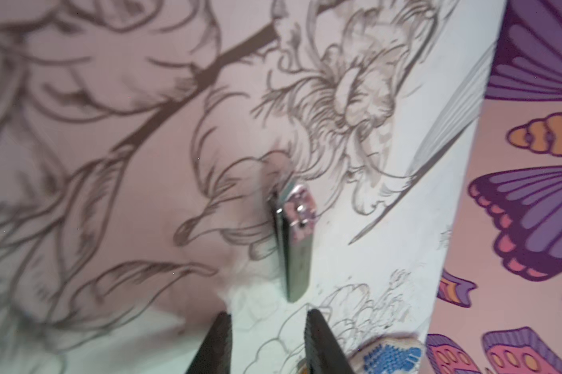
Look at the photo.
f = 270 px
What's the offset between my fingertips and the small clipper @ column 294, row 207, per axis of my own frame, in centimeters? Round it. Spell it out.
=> right: one centimetre; up: four centimetres; forward: one centimetre
